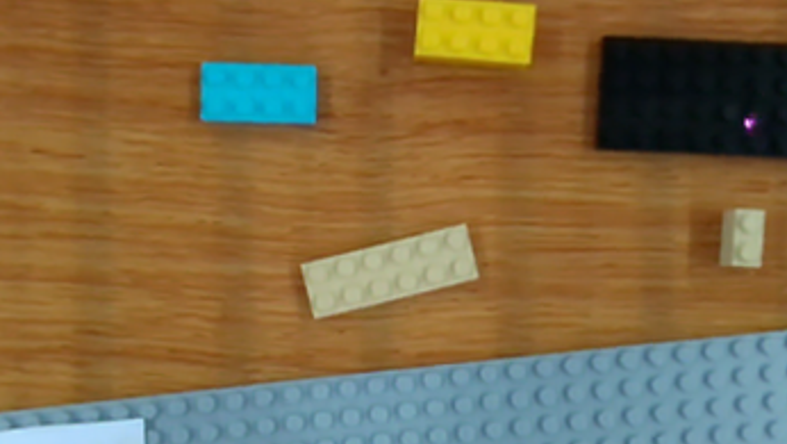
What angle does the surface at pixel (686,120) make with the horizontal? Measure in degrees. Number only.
2
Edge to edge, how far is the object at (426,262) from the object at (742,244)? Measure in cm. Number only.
6.8
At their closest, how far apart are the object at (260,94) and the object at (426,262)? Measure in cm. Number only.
3.7
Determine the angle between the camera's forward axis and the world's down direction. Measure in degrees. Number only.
4
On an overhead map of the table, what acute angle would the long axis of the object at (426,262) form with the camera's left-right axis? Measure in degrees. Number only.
14
